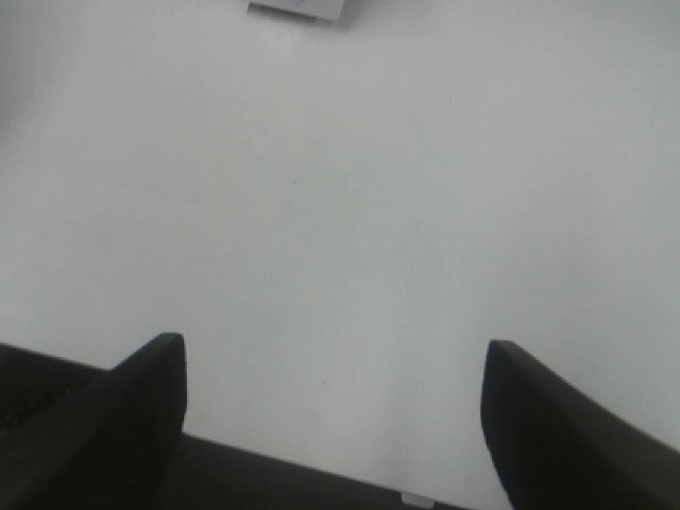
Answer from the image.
1. Tell me the distance from the viewpoint to the spot at x=31, y=432.
3.0in
2. Guess how far the spot at x=439, y=51 is from the lens.
18.9in
3. What's the range from the camera to the spot at x=371, y=346?
14.1in
4. What is the direct line distance between the spot at x=371, y=346 and the spot at x=471, y=409?
2.9in
5. which one closer to camera, the spot at x=251, y=45 or the spot at x=471, y=409?
the spot at x=471, y=409
6. Compute the norm of the vector from the spot at x=251, y=45 to the spot at x=439, y=51.
6.6in
7. Guess how far the spot at x=173, y=179 is from the lens.
16.2in
